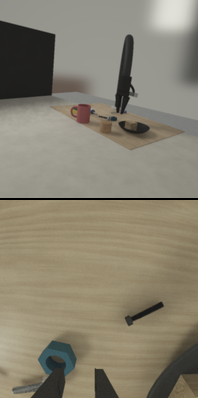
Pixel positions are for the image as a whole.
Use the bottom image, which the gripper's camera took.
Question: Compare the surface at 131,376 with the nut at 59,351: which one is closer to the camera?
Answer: The nut at 59,351

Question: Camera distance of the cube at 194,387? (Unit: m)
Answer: About 0.132 m

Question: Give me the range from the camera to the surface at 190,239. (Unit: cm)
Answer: About 12.9 cm

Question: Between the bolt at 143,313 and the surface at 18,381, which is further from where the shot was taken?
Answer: The surface at 18,381

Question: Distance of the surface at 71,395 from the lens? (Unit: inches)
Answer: About 6.6 in

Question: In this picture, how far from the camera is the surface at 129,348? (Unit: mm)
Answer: About 152 mm

